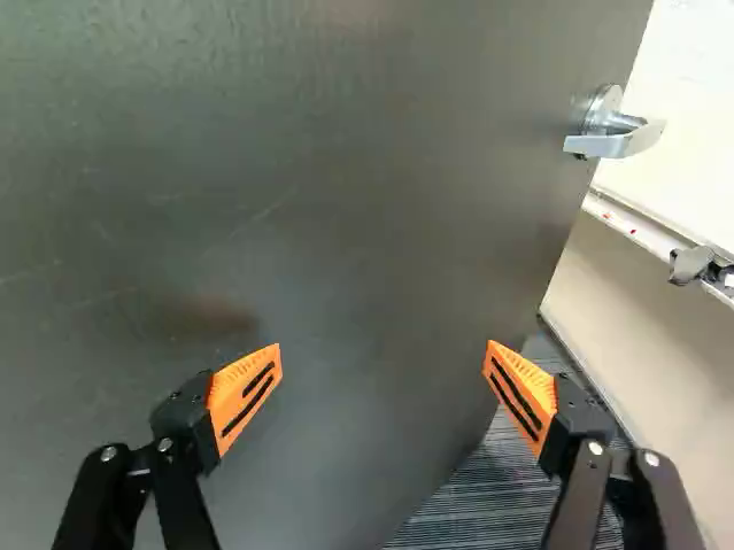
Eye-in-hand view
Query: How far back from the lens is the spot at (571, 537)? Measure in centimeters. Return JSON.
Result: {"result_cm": 7.0}
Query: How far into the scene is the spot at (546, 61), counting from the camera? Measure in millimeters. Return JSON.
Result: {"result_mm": 246}
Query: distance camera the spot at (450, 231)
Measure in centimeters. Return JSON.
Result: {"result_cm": 27.5}
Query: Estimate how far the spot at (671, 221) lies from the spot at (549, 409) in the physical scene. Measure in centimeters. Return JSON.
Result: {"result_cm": 97.5}
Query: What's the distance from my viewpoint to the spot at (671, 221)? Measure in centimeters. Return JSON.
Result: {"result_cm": 70.5}
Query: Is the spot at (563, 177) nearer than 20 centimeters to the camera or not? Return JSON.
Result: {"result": false}
